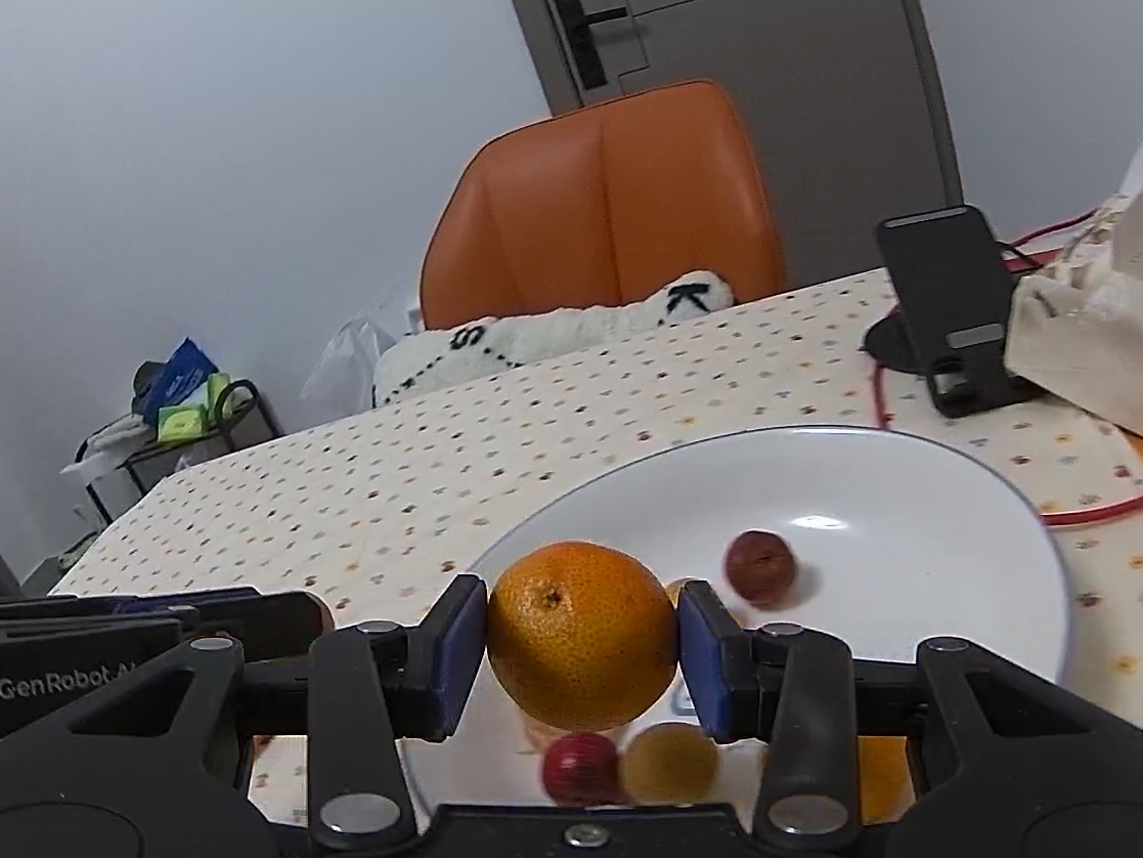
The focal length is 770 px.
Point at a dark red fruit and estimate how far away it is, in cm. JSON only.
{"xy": [759, 564], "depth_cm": 25.3}
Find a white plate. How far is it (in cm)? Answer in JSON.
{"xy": [908, 541], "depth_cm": 24.4}
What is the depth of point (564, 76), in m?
1.58
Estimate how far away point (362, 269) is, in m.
1.82
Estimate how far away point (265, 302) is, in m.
1.87
